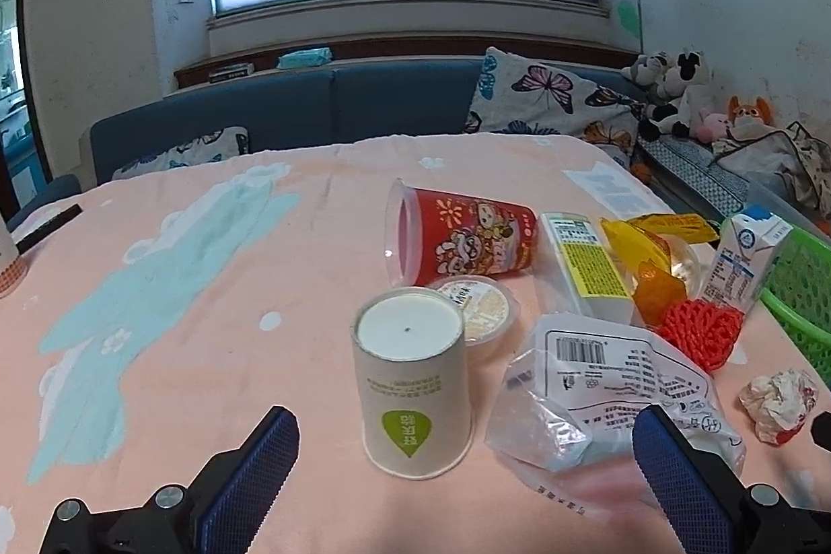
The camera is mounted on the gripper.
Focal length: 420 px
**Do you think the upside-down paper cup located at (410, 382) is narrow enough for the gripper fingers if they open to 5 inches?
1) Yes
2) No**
1) Yes

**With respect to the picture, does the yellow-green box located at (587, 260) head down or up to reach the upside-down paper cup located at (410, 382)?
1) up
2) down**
2) down

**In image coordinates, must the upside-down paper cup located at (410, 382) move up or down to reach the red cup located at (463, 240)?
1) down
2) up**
2) up

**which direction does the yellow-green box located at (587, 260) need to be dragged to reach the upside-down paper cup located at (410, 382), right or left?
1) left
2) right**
1) left

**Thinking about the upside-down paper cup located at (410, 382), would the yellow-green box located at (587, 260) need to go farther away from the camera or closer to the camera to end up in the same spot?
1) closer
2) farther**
1) closer

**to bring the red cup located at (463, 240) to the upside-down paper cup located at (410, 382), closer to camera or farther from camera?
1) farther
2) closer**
2) closer

